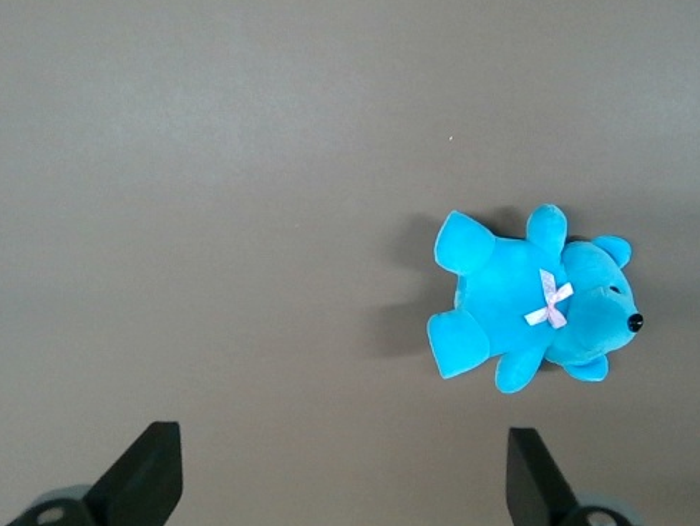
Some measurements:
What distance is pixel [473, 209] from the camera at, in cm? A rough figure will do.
~55 cm
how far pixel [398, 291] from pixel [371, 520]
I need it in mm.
~256 mm
